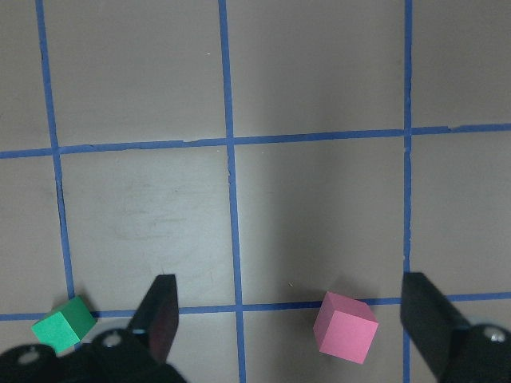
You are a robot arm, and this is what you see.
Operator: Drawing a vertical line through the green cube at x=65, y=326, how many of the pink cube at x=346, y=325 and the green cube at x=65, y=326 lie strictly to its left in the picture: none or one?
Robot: none
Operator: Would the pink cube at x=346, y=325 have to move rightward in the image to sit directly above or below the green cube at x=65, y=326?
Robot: no
